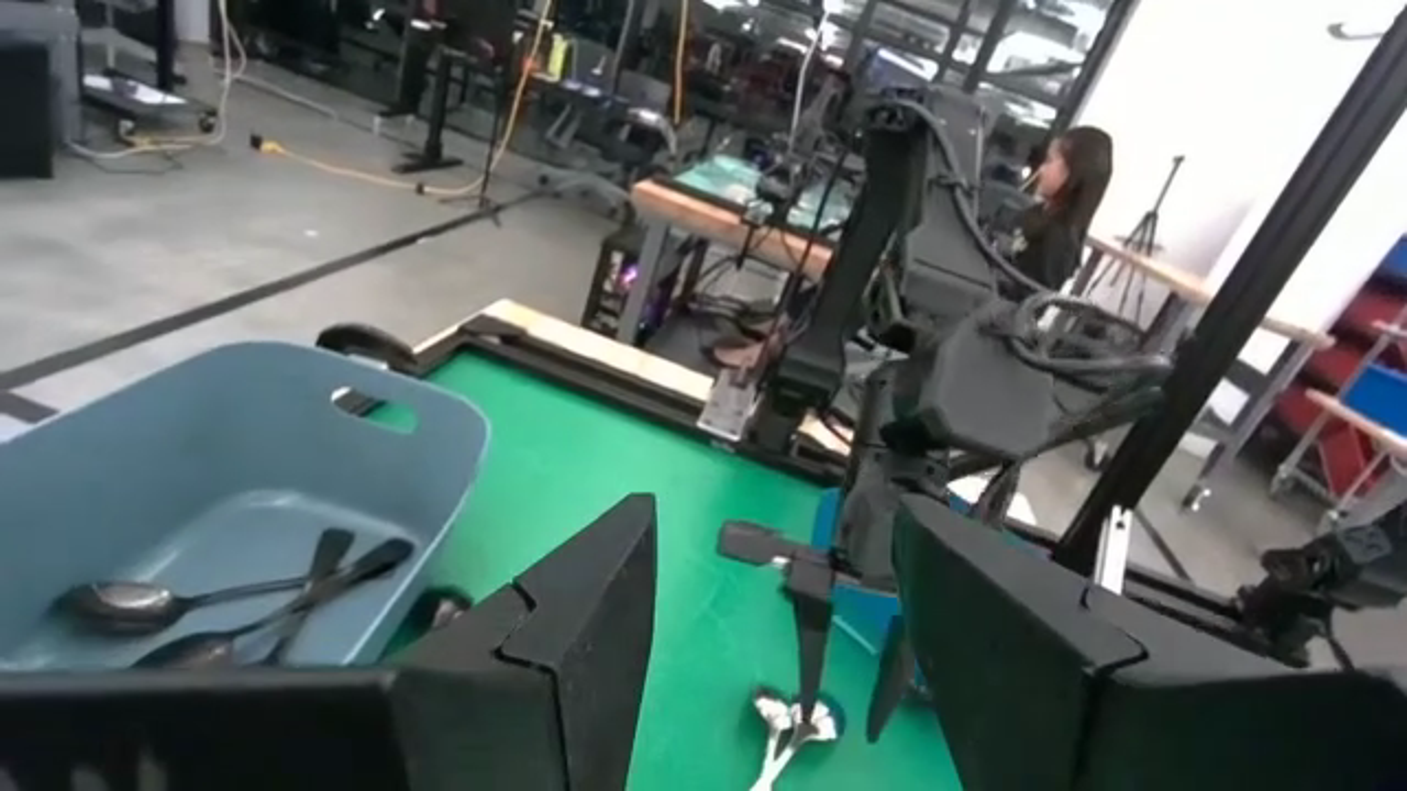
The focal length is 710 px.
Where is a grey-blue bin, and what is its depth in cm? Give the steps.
Location: (179, 484)
Opposite edges: (244, 343), (244, 622)
Size in pixels = 622 - 343 = 279 px
Actual size ≈ 17.6 cm
Depth = focal length · actual size / size in pixels = 710 · 17.6 / 279 = 44.8 cm
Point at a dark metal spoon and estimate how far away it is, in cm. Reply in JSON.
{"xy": [203, 649], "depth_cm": 37.2}
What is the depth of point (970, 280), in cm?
42.9
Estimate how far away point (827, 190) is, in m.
2.58
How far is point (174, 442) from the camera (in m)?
0.43
